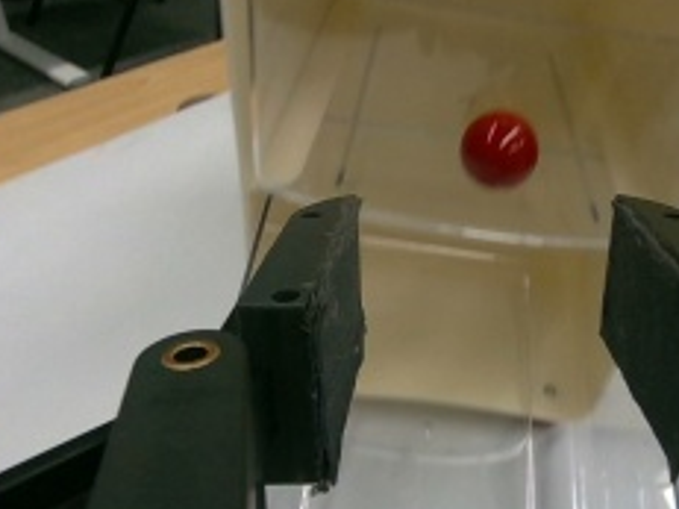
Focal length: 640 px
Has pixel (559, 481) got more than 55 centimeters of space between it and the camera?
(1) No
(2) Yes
1
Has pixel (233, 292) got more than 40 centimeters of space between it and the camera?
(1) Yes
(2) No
2
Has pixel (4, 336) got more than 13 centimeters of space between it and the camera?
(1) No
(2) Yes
2
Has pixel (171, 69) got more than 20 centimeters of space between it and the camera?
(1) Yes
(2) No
1
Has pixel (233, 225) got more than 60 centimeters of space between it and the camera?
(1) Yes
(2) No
2
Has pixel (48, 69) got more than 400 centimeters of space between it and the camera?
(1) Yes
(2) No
2
